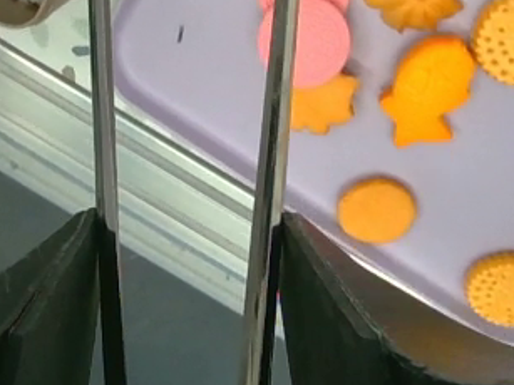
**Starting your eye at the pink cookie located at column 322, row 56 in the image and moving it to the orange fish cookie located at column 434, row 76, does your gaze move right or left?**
right

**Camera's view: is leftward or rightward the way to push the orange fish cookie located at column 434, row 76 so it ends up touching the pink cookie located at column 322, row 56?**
leftward

